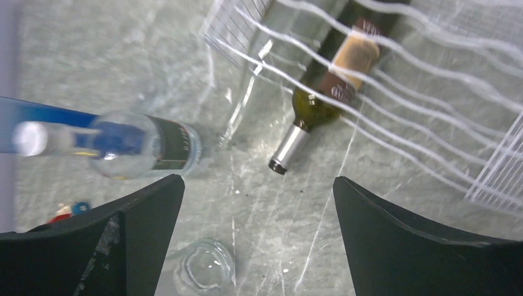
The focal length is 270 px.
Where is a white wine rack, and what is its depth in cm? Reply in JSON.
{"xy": [452, 60], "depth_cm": 36.6}
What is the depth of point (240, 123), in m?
0.446
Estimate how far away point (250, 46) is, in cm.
36.2
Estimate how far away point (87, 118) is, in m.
0.372
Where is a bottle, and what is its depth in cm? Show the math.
Position in the image: (137, 145)
Opposite edges: (14, 145), (200, 145)
Span in the image = 200 - 14 = 186 px
Real span ≈ 24.1 cm
Distance = focal length · real span / span in the image = 270 · 24.1 / 186 = 35.0 cm
